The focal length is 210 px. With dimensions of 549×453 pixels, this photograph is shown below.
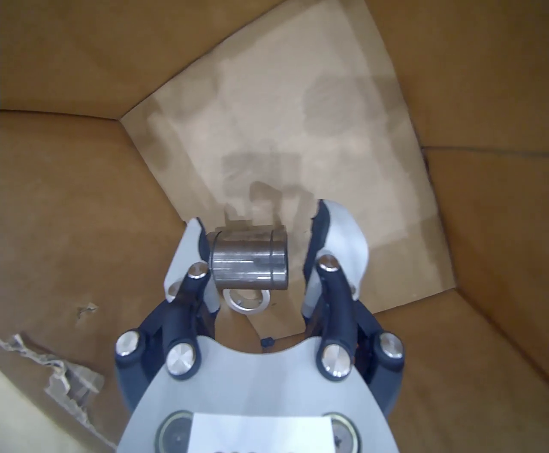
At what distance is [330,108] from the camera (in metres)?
0.150

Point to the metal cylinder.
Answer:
(249,262)

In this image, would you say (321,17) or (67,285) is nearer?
(67,285)

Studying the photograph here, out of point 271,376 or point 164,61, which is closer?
point 271,376

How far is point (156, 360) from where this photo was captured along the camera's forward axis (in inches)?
2.65

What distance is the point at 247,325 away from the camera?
22.9cm

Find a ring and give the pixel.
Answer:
[247,300]

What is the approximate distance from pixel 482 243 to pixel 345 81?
0.463 feet

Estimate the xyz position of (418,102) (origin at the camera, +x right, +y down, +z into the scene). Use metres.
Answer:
(0.100, -0.075, 0.124)

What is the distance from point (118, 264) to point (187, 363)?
4.45 inches

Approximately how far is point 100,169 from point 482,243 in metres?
0.273

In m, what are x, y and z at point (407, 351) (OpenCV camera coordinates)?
(0.113, 0.106, 0.150)

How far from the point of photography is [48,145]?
0.124 meters

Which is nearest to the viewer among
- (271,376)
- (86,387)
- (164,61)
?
(271,376)

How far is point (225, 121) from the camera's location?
0.539 feet

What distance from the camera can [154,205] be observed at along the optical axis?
7.47 inches

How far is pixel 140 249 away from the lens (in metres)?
0.156

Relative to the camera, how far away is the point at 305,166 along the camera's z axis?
0.553ft

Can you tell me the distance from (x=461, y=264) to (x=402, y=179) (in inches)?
3.31
